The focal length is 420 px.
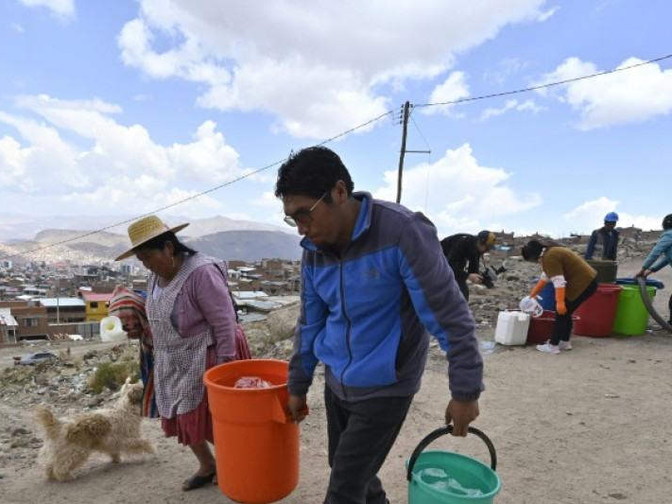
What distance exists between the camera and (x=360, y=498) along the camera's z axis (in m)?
1.60

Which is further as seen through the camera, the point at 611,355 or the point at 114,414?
the point at 611,355

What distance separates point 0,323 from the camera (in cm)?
2711

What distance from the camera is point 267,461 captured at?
2121 millimetres

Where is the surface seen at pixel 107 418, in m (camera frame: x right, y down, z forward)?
(-1.61, 1.19, 3.21)

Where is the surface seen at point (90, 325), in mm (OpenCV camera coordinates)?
(-17043, 5179, 31721)

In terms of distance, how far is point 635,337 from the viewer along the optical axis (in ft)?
19.2

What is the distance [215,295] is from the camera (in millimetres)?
2475

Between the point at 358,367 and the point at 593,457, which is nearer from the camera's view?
the point at 358,367

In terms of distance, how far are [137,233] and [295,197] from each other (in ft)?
4.49

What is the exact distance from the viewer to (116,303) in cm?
273

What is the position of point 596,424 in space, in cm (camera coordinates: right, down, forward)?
(221, 146, 338)

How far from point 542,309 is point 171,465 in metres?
4.80

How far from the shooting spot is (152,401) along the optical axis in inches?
113

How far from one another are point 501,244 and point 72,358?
1980 cm

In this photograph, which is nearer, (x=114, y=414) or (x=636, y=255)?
(x=114, y=414)

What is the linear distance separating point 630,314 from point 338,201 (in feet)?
20.2

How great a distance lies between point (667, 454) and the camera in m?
2.84

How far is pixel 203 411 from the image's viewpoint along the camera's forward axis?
8.36 feet

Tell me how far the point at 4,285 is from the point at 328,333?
67.5 metres

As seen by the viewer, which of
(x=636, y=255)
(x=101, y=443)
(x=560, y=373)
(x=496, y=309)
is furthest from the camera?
(x=636, y=255)

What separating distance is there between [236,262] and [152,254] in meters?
55.6

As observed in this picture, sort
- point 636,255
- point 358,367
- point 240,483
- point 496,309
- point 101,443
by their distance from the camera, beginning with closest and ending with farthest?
point 358,367
point 240,483
point 101,443
point 496,309
point 636,255
